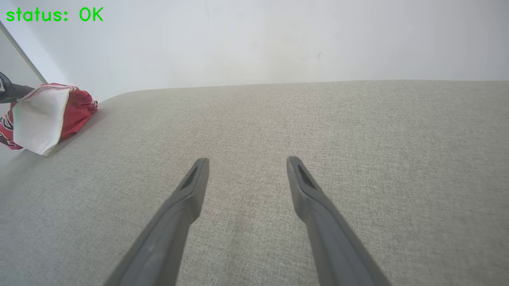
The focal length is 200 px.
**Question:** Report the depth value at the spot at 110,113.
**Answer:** 38.9 centimeters

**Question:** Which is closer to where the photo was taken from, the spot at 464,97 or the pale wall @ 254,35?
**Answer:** The spot at 464,97

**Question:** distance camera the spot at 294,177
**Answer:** 9.6 centimeters

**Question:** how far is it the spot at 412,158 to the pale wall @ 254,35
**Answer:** 47.0 centimeters

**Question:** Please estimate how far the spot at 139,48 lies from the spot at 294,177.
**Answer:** 76.7 centimeters

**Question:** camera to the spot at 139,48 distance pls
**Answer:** 63.0 centimeters

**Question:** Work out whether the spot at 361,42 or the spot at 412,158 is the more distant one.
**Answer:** The spot at 361,42

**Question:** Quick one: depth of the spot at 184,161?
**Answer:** 21.8 centimeters

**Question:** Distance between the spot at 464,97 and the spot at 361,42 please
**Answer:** 27.1 centimeters

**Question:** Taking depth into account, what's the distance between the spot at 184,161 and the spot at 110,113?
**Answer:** 29.3 centimeters

